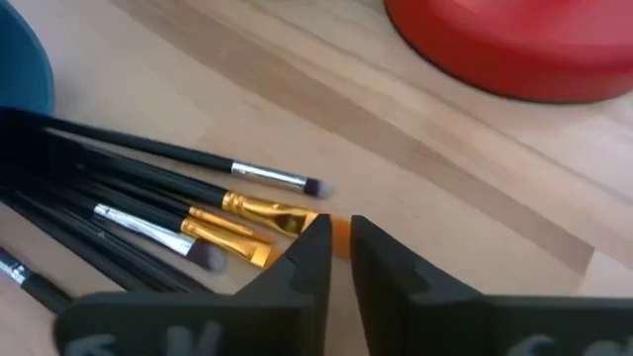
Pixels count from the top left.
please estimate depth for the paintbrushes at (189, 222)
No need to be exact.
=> 12 cm
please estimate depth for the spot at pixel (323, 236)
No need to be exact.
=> 9 cm
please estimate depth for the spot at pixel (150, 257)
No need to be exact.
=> 12 cm
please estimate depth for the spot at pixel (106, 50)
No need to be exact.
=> 17 cm
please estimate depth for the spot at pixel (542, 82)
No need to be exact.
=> 14 cm
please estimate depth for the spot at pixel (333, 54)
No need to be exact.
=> 16 cm
